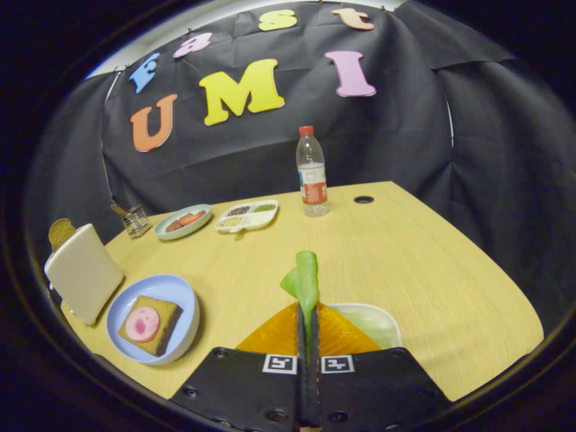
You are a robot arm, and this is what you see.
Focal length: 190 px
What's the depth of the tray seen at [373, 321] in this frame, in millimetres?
Relative to the camera, the tray seen at [373, 321] sits at a depth of 157 mm.
